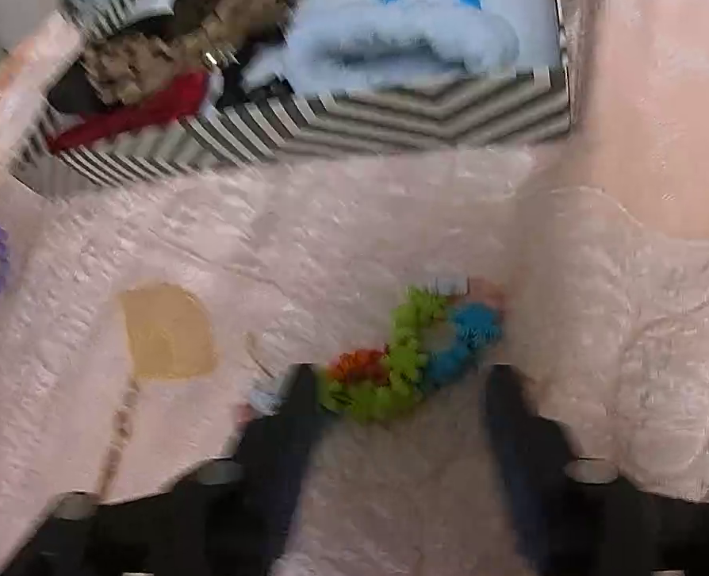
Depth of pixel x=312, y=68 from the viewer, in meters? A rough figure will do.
approx. 0.17 meters

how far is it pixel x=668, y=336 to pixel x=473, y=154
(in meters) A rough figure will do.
approx. 0.09 meters

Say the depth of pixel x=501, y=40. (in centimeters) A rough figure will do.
approx. 14 centimeters

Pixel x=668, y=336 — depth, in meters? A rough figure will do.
approx. 0.11 meters

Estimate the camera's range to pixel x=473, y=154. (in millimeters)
approx. 169 millimeters

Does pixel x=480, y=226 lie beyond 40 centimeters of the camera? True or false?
false

